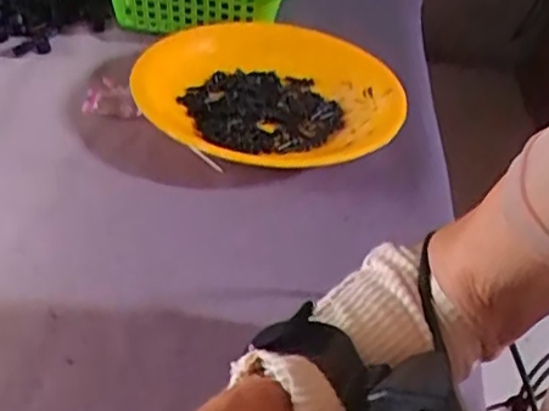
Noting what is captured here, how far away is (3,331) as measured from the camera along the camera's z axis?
0.435m

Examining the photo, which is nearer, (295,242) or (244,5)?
(295,242)

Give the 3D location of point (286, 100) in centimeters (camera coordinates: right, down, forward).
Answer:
(1.2, -10.4, 68.3)

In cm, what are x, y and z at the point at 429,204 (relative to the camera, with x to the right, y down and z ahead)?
(14.3, -0.1, 64.4)

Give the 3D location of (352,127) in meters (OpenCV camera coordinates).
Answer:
(0.073, -0.074, 0.653)

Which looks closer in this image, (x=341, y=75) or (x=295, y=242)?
(x=295, y=242)

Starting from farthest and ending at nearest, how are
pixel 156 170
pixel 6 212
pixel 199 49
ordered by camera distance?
1. pixel 199 49
2. pixel 156 170
3. pixel 6 212

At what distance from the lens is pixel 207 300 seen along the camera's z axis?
1.596 feet

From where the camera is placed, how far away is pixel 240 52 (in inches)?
28.18

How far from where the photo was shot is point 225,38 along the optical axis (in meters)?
0.727

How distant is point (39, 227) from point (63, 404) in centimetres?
14.7

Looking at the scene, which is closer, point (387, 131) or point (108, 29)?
point (387, 131)

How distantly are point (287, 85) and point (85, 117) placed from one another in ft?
0.663

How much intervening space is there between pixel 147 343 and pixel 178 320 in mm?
27

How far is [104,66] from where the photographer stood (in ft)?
2.308

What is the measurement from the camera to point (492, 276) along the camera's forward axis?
1.054 ft

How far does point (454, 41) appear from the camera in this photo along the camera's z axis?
1700mm

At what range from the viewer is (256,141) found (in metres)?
0.620

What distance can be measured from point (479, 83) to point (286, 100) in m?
1.208

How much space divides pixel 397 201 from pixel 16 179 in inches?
12.58

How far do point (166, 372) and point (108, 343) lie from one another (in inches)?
1.65

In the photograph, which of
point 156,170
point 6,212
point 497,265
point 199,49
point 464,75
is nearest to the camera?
point 497,265

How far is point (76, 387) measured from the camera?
418mm
